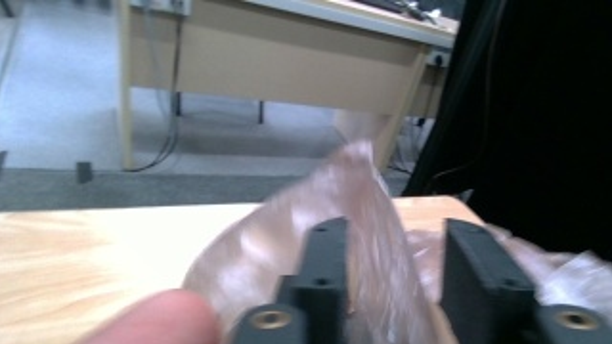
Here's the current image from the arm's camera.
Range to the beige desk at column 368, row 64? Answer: about 68.8 inches
